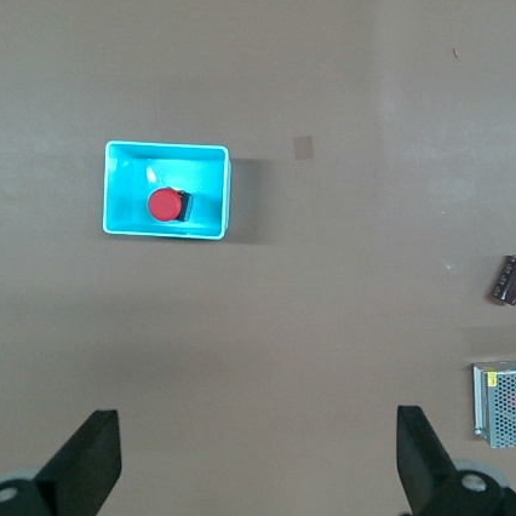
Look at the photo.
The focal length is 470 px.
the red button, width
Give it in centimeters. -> 3.7 cm.
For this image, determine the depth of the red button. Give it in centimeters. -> 53.6 cm.
